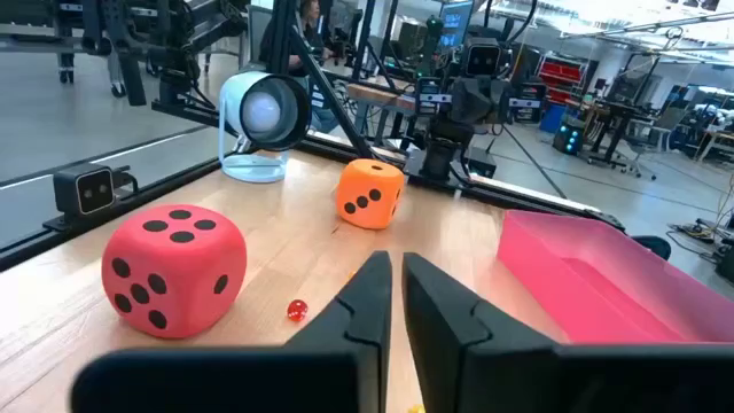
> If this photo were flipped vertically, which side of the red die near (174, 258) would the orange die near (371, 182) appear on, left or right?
Right
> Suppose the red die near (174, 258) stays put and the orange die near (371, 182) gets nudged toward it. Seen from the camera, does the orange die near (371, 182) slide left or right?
Left
